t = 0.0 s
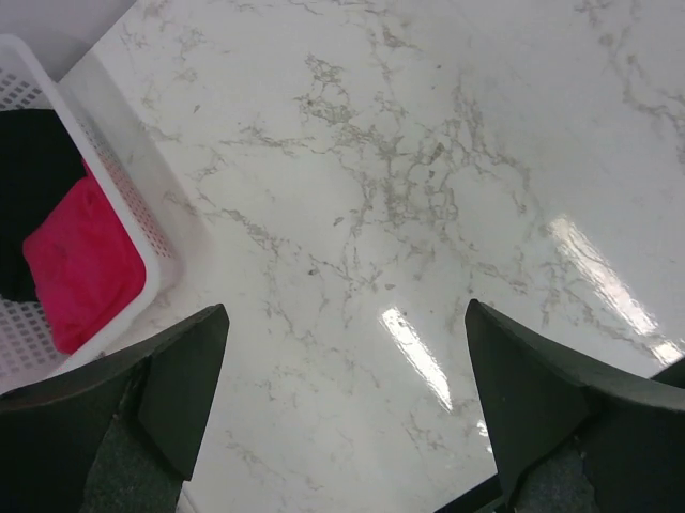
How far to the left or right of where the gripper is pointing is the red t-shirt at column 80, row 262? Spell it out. Left three hundred one millimetres
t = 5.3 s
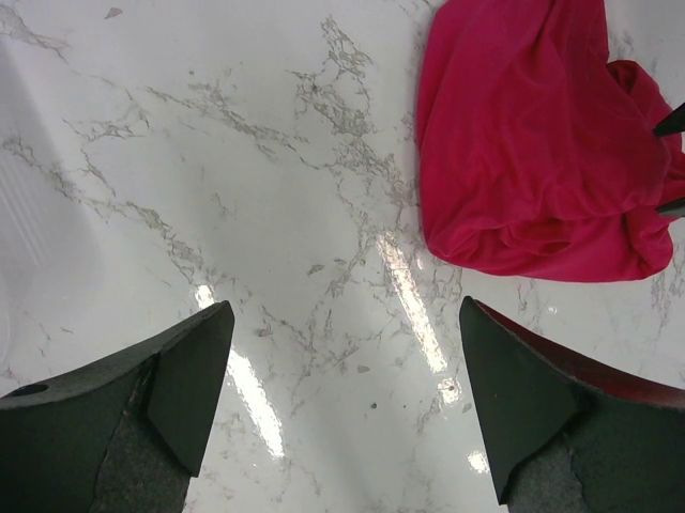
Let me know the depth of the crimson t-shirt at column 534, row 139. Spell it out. Three hundred twenty-one millimetres
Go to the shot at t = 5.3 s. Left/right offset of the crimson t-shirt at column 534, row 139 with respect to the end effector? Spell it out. Right one hundred forty-five millimetres
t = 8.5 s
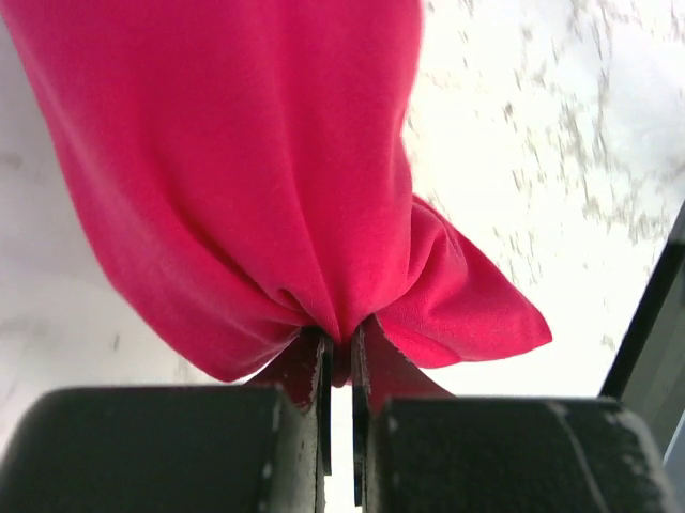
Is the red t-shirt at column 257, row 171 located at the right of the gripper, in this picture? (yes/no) No
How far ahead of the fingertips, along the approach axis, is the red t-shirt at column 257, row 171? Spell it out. Twenty millimetres
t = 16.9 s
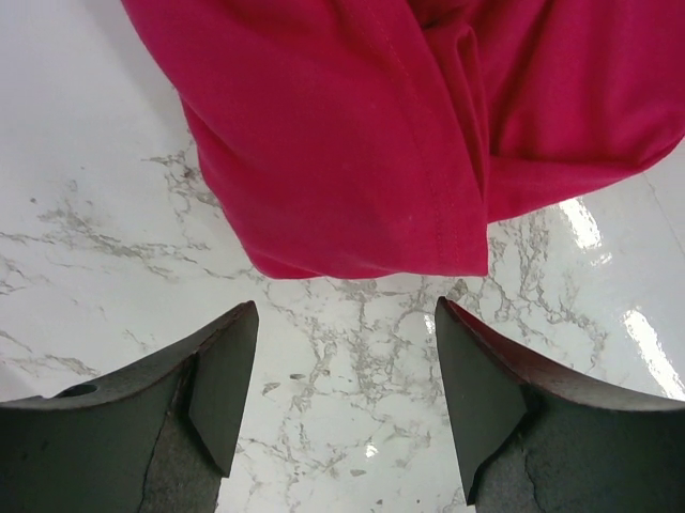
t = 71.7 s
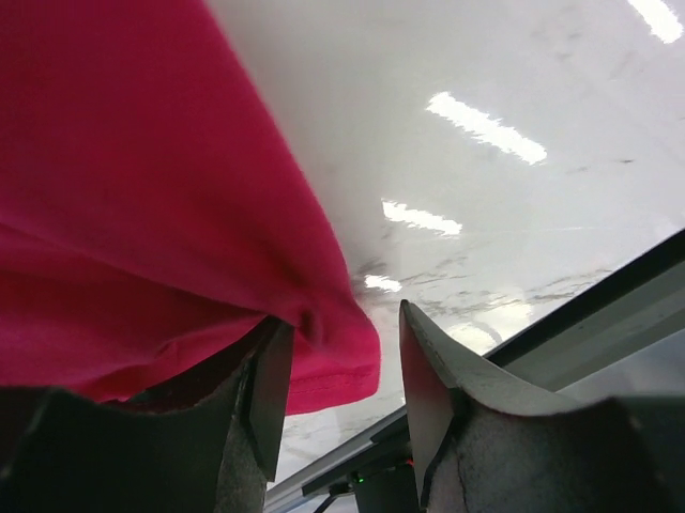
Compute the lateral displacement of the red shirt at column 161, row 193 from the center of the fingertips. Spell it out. Left forty millimetres
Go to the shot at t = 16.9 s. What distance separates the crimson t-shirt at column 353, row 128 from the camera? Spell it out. One hundred fifty-seven millimetres
